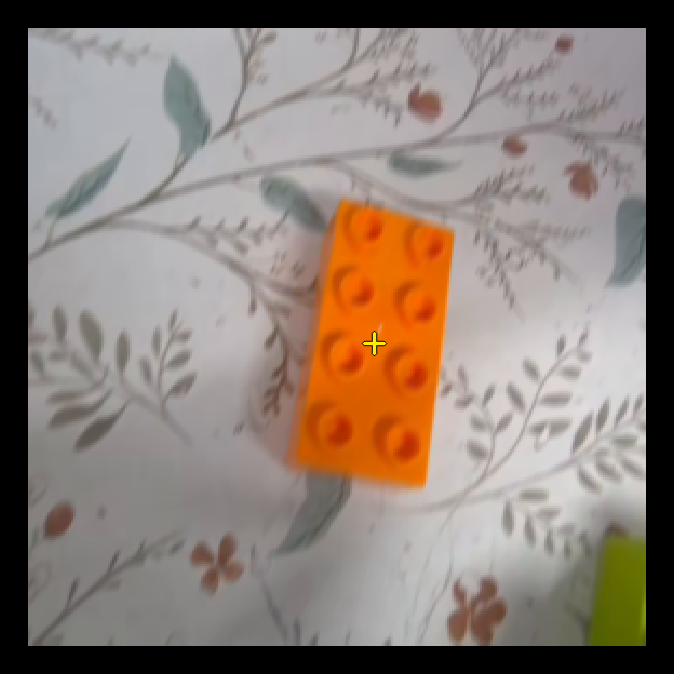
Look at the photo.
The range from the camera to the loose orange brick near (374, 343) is 5 inches.
